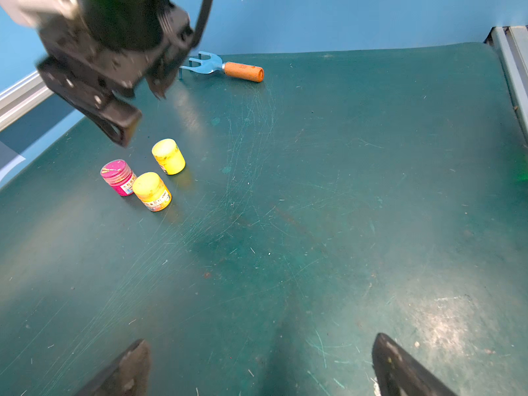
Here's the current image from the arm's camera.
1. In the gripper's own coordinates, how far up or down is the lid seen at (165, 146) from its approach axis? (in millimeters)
33 mm up
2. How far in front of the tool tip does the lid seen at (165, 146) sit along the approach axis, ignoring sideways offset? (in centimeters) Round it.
Approximately 23 cm
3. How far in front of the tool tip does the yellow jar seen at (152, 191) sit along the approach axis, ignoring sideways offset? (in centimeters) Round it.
Approximately 18 cm
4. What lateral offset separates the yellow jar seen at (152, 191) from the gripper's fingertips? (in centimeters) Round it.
12 cm left
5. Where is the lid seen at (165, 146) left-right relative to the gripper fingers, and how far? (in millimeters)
121 mm left
